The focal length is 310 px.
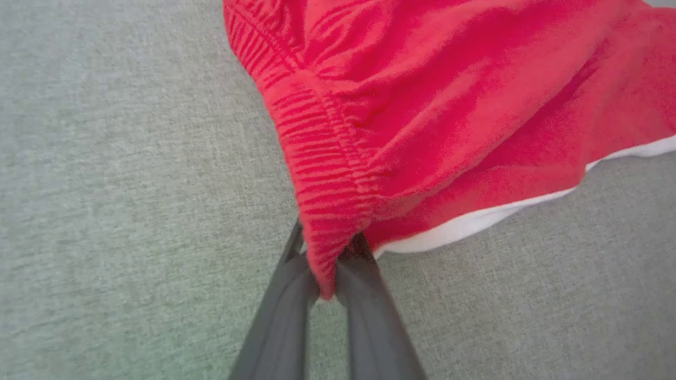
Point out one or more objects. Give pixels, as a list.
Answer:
- elastic waistband (326,182)

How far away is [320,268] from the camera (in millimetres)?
82

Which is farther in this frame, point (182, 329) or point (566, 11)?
point (566, 11)

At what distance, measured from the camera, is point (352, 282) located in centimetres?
7.5

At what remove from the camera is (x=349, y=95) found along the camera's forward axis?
0.385 feet

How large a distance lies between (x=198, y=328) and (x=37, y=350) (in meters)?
0.053

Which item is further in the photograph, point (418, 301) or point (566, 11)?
point (566, 11)

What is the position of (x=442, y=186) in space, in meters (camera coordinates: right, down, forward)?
(0.042, -0.001, 0.123)

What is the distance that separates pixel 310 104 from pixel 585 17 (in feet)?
0.584

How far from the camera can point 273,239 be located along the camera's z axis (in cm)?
12.3

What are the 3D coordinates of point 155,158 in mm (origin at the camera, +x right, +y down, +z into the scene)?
(-75, -13, 124)

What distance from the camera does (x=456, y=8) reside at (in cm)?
14.7

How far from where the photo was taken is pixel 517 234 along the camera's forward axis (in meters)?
0.141

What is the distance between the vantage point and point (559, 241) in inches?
5.61

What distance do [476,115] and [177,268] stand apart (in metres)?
0.136

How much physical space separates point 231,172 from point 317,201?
5.3 centimetres

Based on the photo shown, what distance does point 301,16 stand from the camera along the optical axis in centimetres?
13.7
